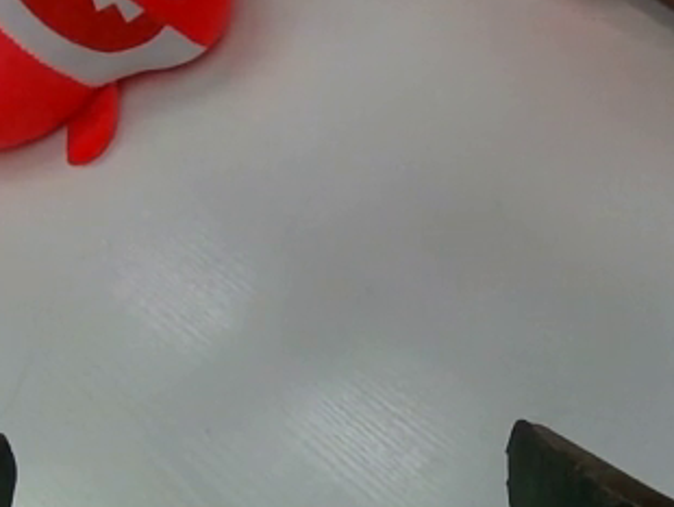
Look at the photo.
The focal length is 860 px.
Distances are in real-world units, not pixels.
Between point [657, 386] and point [607, 18], the distance is eighteen centimetres.
Point [607, 18] sits forty-two centimetres from the camera.
Checking point [546, 451] against point [92, 266], the one with less depth is point [546, 451].
The camera sees point [38, 418] at a depth of thirty-nine centimetres.
The photo places point [207, 503] at a depth of thirty-five centimetres.
